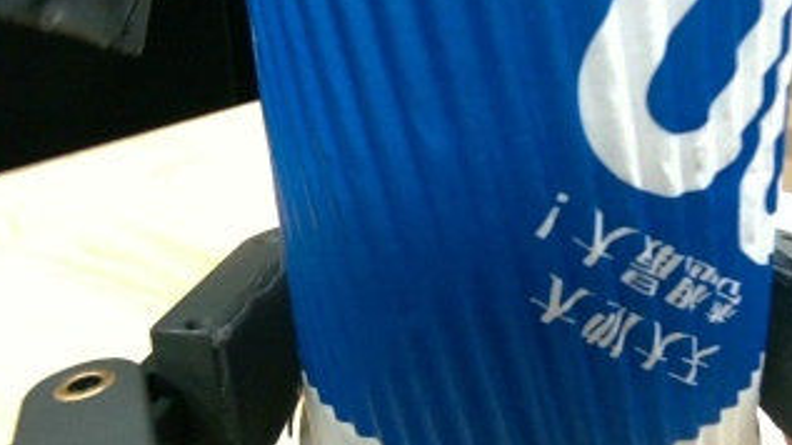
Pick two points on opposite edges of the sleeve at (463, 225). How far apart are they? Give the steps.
Actual size ≈ 5.5 cm
Endpoints: (283, 225), (775, 225)
Size in pixels = 775 − 283 = 492 px
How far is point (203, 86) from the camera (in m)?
1.232
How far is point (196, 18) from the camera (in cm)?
117.0
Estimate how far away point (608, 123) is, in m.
0.048
